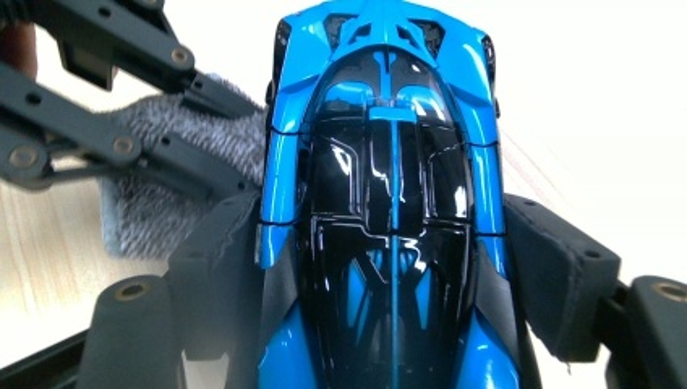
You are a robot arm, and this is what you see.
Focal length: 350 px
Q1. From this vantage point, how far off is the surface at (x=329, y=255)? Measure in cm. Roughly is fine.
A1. Around 7 cm.

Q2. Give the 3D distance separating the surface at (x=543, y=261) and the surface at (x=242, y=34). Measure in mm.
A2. Around 258 mm.

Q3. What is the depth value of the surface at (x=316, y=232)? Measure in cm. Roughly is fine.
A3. Around 8 cm.

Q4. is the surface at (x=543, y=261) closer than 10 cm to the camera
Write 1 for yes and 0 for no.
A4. 1

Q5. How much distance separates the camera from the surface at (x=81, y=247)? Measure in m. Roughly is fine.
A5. Around 0.20 m.

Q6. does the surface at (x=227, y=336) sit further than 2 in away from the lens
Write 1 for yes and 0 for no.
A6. 1

